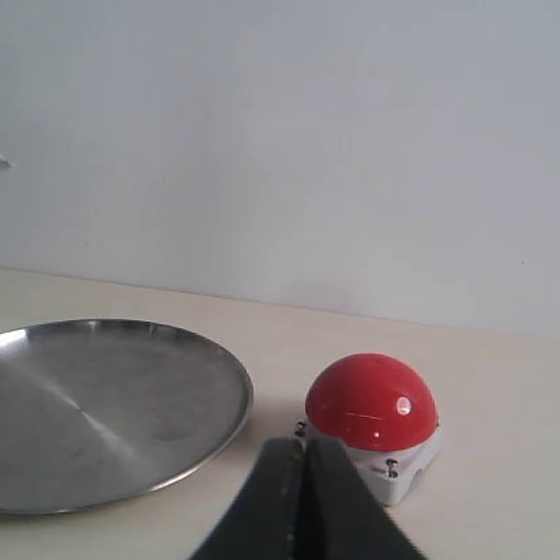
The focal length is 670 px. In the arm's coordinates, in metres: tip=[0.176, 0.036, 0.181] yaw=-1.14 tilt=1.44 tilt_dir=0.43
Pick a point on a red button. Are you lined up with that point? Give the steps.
Red button: pixel (371, 401)
Where the gripper would land, going straight down: below the image
Offset right in the image ≈ 0.053 m
Offset up in the image ≈ 0.262 m
Image right, in the arm's axes = (cos(yaw), sin(yaw)) = (cos(-1.14), sin(-1.14)) = (0.418, -0.909)
Image up, in the arm's axes = (-sin(yaw), cos(yaw)) = (0.909, 0.418)
Move = offset right × image right + offset up × image up = 0.053 × (0.418, -0.909) + 0.262 × (0.909, 0.418) = (0.260, 0.061) m
Target = tip + move = (0.176, 0.036) + (0.260, 0.061) = (0.436, 0.097) m
Distance to move = √(0.260² + 0.061²) = 0.267 m
Lined up (within 0.02 m)? 0.267 ≥ 0.02, so no
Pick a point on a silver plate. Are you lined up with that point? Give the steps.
Silver plate: pixel (63, 410)
Where the gripper would land, going straight down: below the image
Offset right in the image ≈ -0.168 m
Offset up in the image ≈ 0.319 m
Image right, in the arm's axes = (cos(yaw), sin(yaw)) = (cos(-1.14), sin(-1.14)) = (0.418, -0.909)
Image up, in the arm's axes = (-sin(yaw), cos(yaw)) = (0.909, 0.418)
Move = offset right × image right + offset up × image up = -0.168 × (0.418, -0.909) + 0.319 × (0.909, 0.418) = (0.220, 0.286) m
Target = tip + move = (0.176, 0.036) + (0.220, 0.286) = (0.396, 0.322) m
Distance to move = √(0.220² + 0.286²) = 0.361 m
Lined up (within 0.02 m)? 0.361 ≥ 0.02, so no
